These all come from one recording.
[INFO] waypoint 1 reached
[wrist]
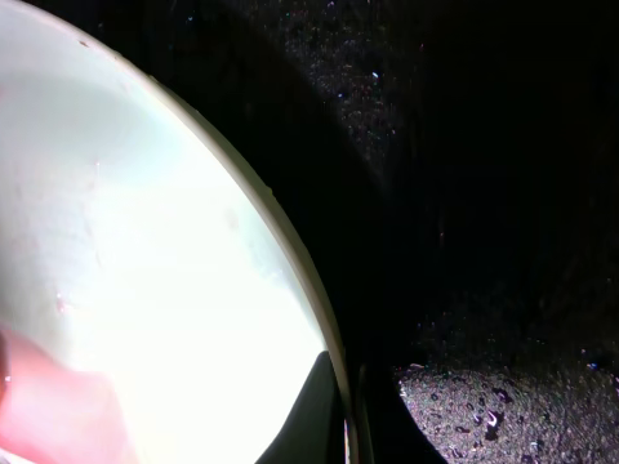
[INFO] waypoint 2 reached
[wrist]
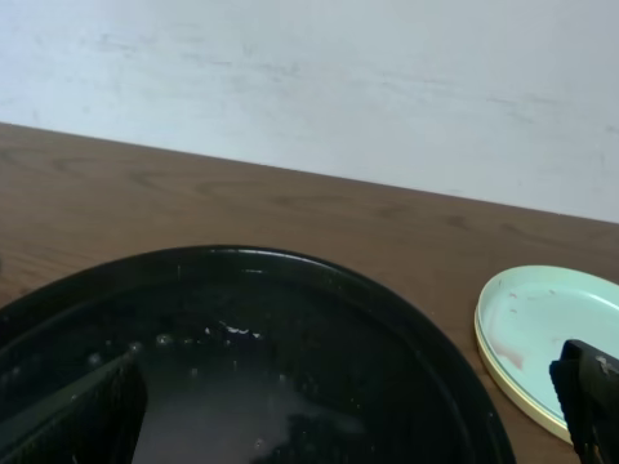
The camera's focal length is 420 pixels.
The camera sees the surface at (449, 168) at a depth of 0.580m.
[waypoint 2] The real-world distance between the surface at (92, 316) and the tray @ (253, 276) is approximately 0.130m.
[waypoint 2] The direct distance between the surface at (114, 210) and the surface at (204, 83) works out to 0.225m.
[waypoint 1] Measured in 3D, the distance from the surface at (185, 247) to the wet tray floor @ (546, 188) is 0.080m.
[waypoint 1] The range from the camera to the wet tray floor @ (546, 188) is 0.075m.
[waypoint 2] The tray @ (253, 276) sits 0.386m from the camera.
